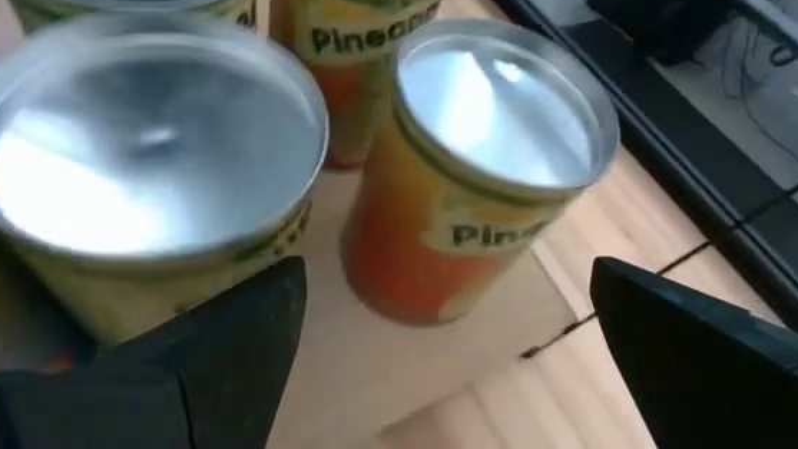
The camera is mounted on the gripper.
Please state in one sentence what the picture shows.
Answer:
The picture shows several cans with pineapple labels on a light wooden surface, seen from above between two dark gripper fingers.
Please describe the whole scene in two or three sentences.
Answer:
Several cans with silver tops and yellow, orange and green labels stand on a light wooden surface, and some of the labels bear the word "Pineapple" in full or in part. Two dark gripper fingers reach in from the lower left and lower right. A black strip or rail runs along the upper right, with a pale area and some thin dark cables beyond it.
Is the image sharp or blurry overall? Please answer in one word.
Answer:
Blurry
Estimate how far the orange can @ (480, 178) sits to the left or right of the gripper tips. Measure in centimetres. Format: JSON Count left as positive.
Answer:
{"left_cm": -0.6}
